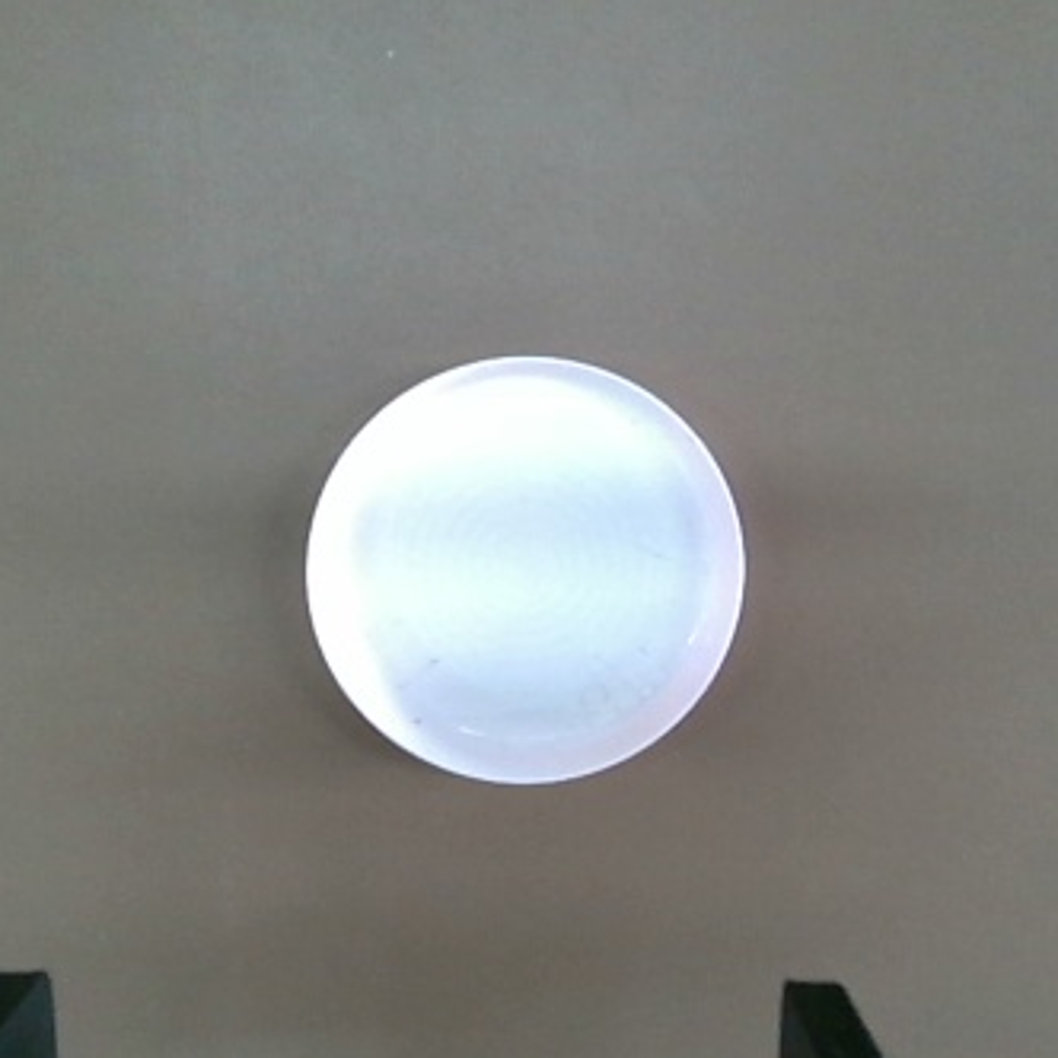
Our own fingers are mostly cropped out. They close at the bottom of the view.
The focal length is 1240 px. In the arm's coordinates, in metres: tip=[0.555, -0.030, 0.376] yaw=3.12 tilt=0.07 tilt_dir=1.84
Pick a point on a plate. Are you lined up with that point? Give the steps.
Plate: pixel (527, 540)
Where the gripper would land: (460, 543)
Error right in the image ≈ 0.029 m
Error up in the image ≈ 0.001 m
Image right, in the arm's axes = (cos(yaw), sin(yaw)) = (cos(3.12), sin(3.12)) = (-1.000, 0.022)
Image up, in the arm's axes = (-sin(yaw), cos(yaw)) = (-0.022, -1.000)
Move = error right × image right + error up × image up = 0.029 × (-1.000, 0.022) + 0.001 × (-0.022, -1.000) = (-0.029, 0.000) m
Target = tip + move = (0.555, -0.030) + (-0.029, 0.000) = (0.526, -0.030) m
Distance to move = √((-0.029)² + 0.000²) = 0.029 m
Lined up (within 0.02 m)? 0.029 ≥ 0.02, so no
